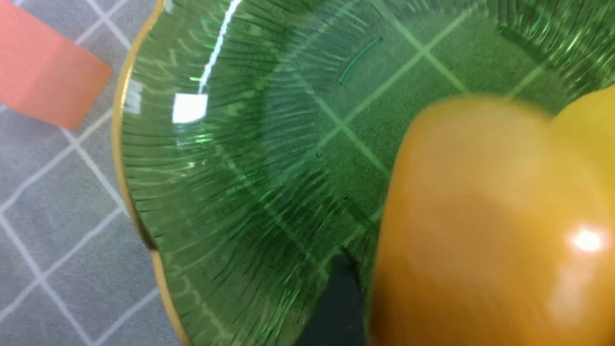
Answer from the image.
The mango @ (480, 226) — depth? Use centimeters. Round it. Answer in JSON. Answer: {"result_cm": 9}
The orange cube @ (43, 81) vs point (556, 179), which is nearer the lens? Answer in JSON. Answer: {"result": "point (556, 179)"}
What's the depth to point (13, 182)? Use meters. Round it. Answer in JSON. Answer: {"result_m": 0.21}
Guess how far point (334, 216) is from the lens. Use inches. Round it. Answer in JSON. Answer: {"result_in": 7}
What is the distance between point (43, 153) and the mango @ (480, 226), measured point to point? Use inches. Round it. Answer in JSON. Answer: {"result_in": 8}
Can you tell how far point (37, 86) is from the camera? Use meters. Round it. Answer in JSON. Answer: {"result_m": 0.18}
